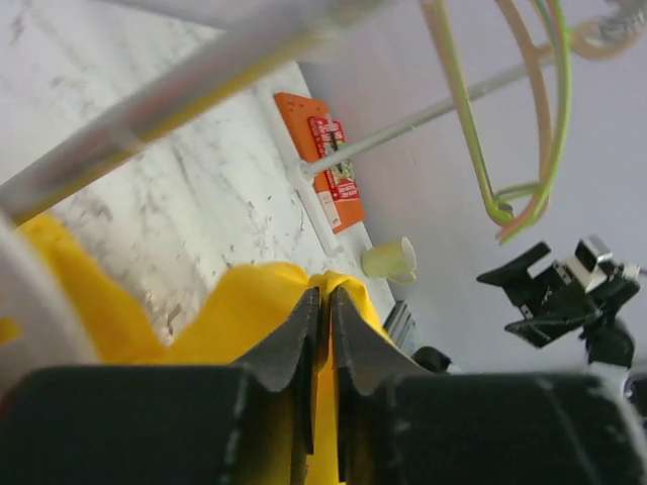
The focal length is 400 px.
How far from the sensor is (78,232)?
0.402 m

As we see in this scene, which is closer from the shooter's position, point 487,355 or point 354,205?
point 354,205

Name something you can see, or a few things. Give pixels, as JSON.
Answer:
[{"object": "shorts", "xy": [227, 314]}]

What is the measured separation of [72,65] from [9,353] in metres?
0.362

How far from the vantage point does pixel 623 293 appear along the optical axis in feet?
1.934

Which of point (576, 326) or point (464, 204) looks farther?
point (464, 204)

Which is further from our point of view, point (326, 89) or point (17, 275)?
point (326, 89)

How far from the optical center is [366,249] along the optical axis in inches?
39.48

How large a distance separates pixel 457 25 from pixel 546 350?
2.671 ft

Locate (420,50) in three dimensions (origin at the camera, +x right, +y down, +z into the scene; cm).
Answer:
(20.7, -44.3, 89.8)

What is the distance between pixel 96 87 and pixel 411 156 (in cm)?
70.5

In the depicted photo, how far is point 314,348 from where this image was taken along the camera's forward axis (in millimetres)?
89

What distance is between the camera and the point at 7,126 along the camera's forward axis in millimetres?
374

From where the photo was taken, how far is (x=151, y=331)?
402 mm

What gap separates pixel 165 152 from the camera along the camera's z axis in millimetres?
531

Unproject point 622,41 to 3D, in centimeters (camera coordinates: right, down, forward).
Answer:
(34.3, -23.7, 46.0)

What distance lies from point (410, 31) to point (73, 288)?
0.856 meters

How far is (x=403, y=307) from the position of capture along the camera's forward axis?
110.1 cm
